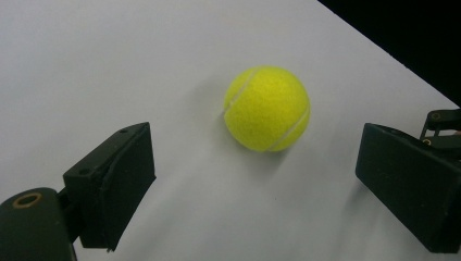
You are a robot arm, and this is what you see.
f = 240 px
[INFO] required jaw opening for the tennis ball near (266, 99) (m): 0.061
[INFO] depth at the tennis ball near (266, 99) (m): 0.156
